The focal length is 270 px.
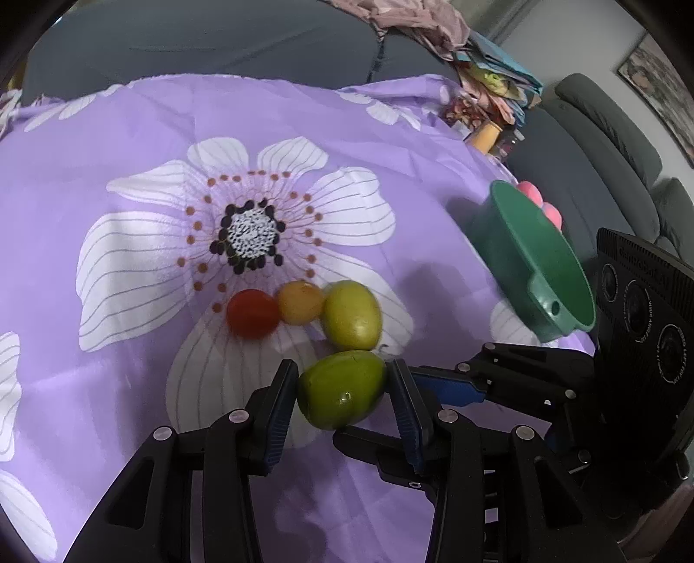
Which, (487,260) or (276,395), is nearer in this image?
(276,395)

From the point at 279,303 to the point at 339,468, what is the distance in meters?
0.096

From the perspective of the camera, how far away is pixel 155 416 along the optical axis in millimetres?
84

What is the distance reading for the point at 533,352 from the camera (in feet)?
0.407

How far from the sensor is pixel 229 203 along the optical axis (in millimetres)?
149

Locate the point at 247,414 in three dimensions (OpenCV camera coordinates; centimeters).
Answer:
(-3.2, 3.8, 7.7)

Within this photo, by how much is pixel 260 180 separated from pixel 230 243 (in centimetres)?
5.0

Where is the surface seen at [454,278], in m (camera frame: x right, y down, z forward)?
(0.091, -0.016, 0.212)

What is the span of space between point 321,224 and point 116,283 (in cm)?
13.7

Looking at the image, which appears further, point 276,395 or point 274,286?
point 274,286

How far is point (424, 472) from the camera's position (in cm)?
6.6

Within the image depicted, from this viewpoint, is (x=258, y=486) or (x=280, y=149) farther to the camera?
(x=280, y=149)

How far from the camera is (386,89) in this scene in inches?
17.69

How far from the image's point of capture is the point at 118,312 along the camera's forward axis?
3.53 inches

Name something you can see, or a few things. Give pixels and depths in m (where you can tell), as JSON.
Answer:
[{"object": "green mango", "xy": [343, 389], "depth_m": 0.102}, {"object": "green bowl", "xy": [538, 264]}, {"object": "red tomato-like fruit", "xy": [253, 313], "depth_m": 0.129}, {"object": "small orange fruit", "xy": [300, 301], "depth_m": 0.143}, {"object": "purple flowered cloth", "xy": [130, 130]}, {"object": "yellow-green mango", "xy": [352, 314], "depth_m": 0.143}]

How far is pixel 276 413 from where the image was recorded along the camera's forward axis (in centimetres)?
8.2

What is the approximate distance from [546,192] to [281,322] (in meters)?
0.852

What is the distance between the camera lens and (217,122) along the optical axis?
0.212 metres
